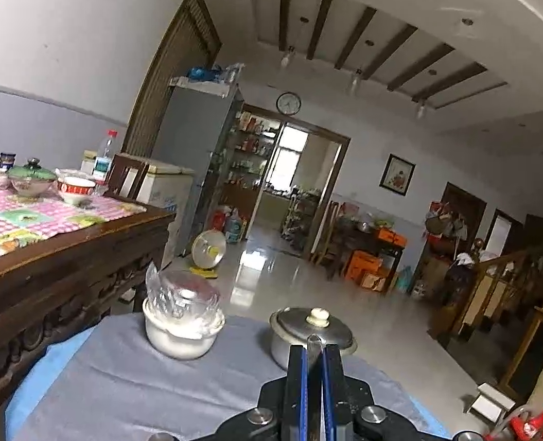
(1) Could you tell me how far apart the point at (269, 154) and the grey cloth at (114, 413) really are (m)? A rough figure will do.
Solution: Approx. 4.8m
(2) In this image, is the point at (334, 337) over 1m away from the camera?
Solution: No
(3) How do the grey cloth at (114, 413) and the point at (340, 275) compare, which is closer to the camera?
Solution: The grey cloth at (114, 413)
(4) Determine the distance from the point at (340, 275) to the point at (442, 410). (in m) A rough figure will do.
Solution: Approx. 3.0m
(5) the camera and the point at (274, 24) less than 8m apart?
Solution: Yes
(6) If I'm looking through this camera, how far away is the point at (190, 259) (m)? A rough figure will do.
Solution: Approx. 3.1m
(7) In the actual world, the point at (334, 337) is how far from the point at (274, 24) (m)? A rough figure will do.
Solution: Approx. 3.7m
